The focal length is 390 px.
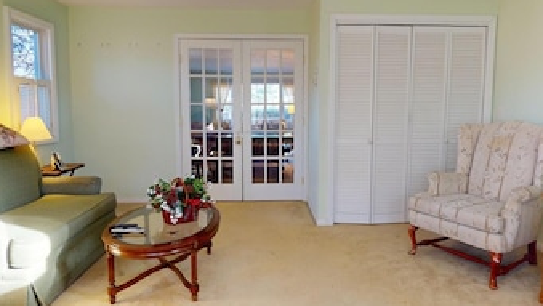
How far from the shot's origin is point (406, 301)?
2.45m

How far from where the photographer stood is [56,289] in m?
2.49

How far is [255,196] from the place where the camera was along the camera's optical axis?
488cm

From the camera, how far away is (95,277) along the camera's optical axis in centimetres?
282

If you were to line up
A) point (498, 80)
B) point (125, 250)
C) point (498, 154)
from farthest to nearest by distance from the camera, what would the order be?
1. point (498, 80)
2. point (498, 154)
3. point (125, 250)

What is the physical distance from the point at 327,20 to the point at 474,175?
1.88 metres

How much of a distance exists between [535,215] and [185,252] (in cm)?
246

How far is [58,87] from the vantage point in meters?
4.32

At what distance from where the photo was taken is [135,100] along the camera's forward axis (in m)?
4.67

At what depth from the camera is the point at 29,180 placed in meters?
3.13

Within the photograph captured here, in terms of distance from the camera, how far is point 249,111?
186 inches

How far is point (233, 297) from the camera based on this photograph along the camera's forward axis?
254 cm

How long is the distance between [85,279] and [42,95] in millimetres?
2317

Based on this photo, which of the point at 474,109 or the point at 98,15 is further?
the point at 98,15

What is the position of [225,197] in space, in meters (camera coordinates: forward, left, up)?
(4.87, 0.56, -0.54)

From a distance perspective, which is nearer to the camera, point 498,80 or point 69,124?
point 498,80

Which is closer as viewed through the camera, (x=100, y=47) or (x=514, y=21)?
(x=514, y=21)

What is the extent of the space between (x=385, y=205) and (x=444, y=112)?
108cm

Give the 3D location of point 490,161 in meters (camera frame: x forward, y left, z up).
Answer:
(3.13, -1.77, -0.06)

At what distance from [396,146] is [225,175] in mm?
2093

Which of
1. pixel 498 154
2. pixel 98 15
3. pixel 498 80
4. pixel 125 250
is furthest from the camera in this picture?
pixel 98 15

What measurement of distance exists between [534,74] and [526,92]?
17 cm

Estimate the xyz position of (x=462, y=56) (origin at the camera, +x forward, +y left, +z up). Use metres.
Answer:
(3.71, -1.84, 0.93)
